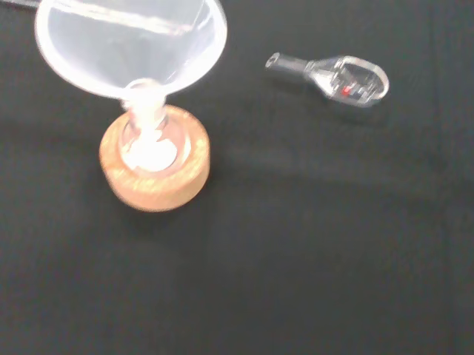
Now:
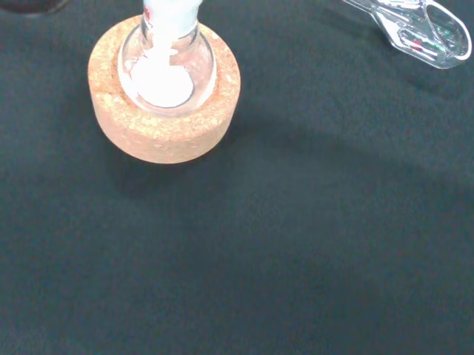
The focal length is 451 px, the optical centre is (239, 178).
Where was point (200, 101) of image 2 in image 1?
[180, 163]
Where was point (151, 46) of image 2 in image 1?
[140, 132]
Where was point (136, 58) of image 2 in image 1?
[131, 142]
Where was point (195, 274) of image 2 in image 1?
[195, 287]
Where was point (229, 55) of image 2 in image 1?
[197, 127]
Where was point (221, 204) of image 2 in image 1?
[208, 234]
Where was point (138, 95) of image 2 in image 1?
[137, 166]
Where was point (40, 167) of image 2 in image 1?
[76, 227]
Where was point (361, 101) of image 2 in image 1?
[306, 141]
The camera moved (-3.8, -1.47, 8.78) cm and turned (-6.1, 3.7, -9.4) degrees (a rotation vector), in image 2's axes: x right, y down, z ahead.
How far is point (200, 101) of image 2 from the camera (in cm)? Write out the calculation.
Match in image 1: (180, 163)
Lens distortion: small
Without the rotation = (180, 163) rotated by (6.1, -3.7, 9.4) degrees = (157, 102)
Shift in x = 157 - 200 = -43 px
Pixels from centre = 157 - 239 = -82 px
Depth = (focal length * move right - pixels from centre * move ahead) / shift = (451 * (-3.8) - (-82) * 8.78) / (-43) = (-1713.8 - (-719.96)) / (-43) = -993.84 / (-43) = 23.1 cm
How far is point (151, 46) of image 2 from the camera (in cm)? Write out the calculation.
Match in image 1: (140, 132)
Lens distortion: small
Without the rotation = (140, 132) rotated by (6.1, -3.7, 9.4) degrees = (120, 63)
Shift in x = 120 - 151 = -31 px
Pixels from centre = 120 - 239 = -119 px
Depth = (focal length * move right - pixels from centre * move ahead) / shift = (451 * (-3.8) - (-119) * 8.78) / (-31) = (-1713.8 - (-1044.82)) / (-31) = -668.98 / (-31) = 21.6 cm
